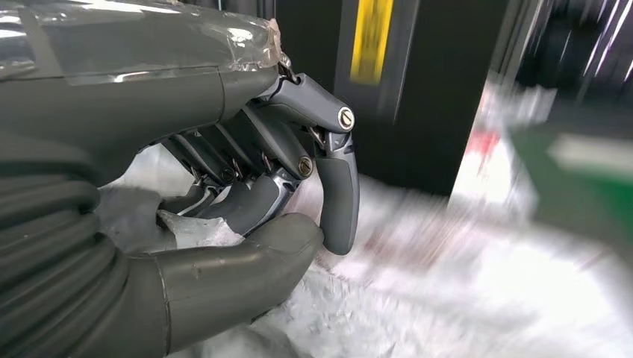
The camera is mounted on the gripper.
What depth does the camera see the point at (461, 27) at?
~200mm
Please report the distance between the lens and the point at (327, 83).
~241mm
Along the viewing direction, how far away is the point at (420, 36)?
~209mm
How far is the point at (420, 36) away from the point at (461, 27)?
~25mm
